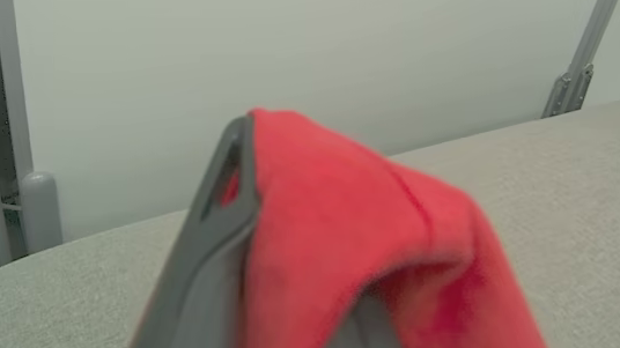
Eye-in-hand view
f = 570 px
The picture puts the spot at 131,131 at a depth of 68.6 centimeters.
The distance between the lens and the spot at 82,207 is 71.5 centimeters.
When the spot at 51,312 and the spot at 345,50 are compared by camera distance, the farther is the spot at 345,50.
